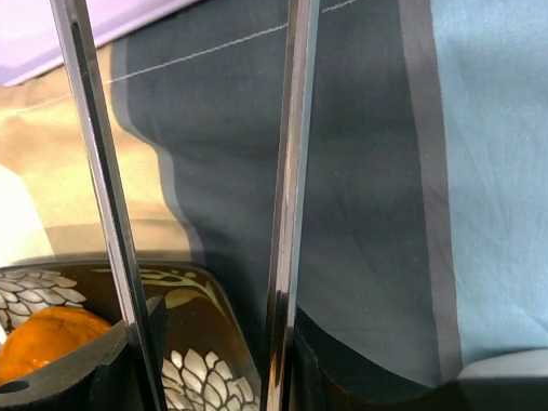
- Do you know how far the fingertips are from the larger orange food located at (53, 332)? Round it.
- 14 centimeters
